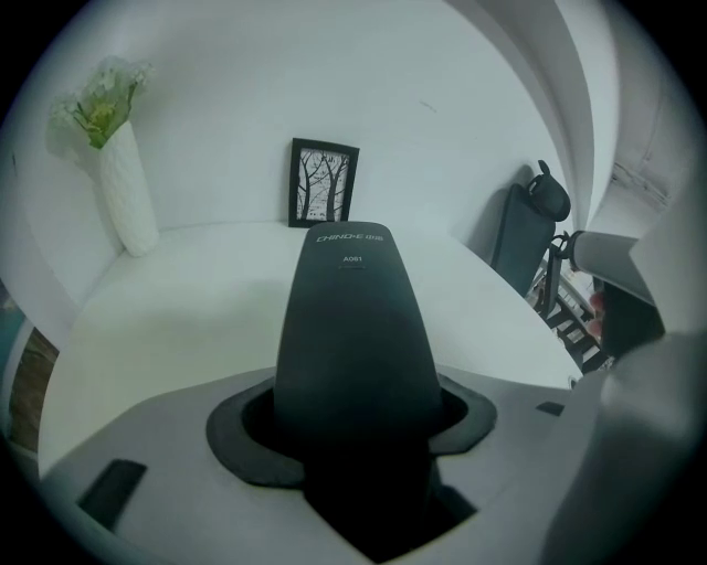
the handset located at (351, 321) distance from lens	7 centimeters.
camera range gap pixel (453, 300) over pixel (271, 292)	6 centimeters.
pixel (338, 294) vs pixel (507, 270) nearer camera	Pixel (338, 294).
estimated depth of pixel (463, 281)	28 centimeters.
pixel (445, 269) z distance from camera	30 centimeters.
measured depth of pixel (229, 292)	16 centimeters.
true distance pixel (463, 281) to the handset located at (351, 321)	29 centimeters.
